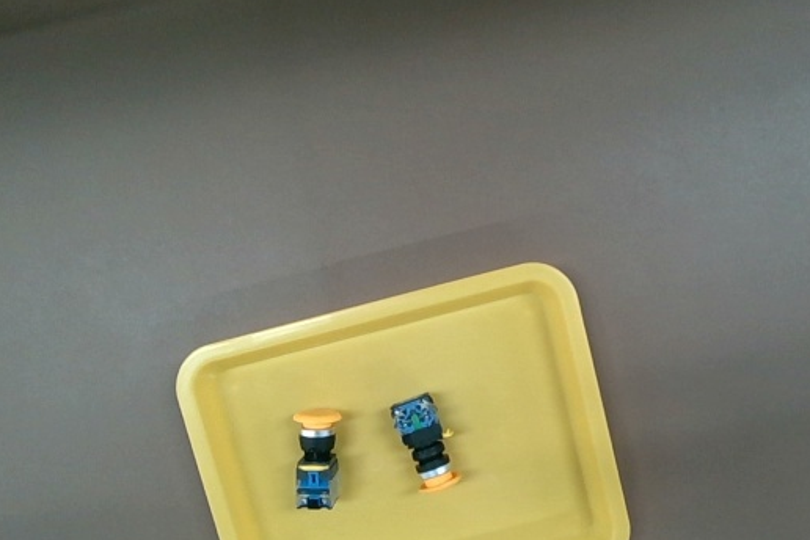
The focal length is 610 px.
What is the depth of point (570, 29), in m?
0.49
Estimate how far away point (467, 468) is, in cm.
52.5
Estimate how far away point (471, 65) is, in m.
0.50
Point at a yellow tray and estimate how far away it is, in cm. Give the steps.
Position in the image: (493, 341)
Endpoints: (210, 506), (601, 408)
Size in the image = √((601 - 210)² + (506 - 408)²) = 403 px
Actual size ≈ 33.0 cm
Distance from the camera = focal length × actual size / size in the image = 610 × 33.0 / 403 = 50.0 cm
